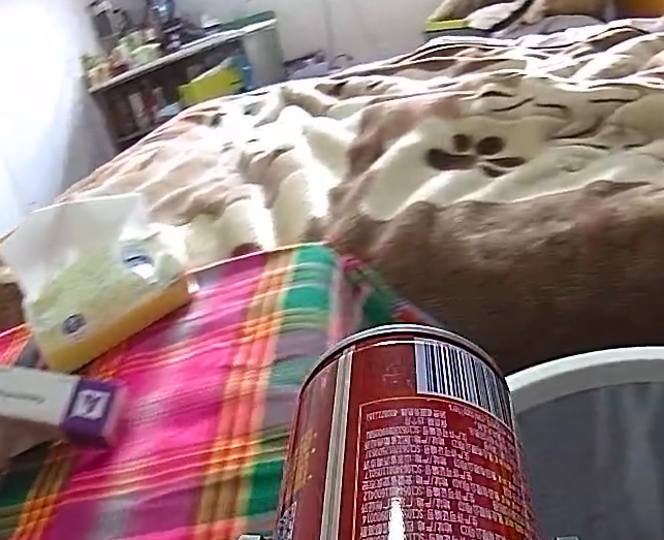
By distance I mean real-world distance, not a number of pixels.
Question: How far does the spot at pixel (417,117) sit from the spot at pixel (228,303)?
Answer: About 51.2 cm.

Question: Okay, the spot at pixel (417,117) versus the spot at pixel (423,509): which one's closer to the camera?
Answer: The spot at pixel (423,509).

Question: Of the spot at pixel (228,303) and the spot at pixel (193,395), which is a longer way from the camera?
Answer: The spot at pixel (228,303).

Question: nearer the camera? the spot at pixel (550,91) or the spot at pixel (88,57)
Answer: The spot at pixel (550,91).

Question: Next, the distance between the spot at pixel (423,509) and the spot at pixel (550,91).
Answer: About 82.8 cm.

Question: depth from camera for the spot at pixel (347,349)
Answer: About 13.0 cm.

